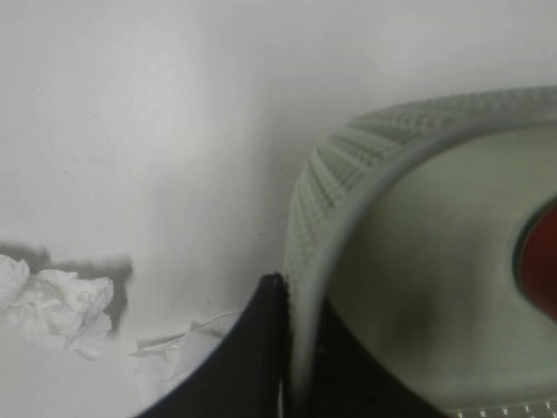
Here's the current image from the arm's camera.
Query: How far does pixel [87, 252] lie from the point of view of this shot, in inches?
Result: 8.5
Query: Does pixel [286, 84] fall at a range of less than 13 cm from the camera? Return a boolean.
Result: false
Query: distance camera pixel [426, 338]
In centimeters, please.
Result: 18.3
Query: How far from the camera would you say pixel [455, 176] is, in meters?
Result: 0.165
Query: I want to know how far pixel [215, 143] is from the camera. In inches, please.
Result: 8.4
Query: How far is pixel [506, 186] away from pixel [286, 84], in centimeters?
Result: 10.8
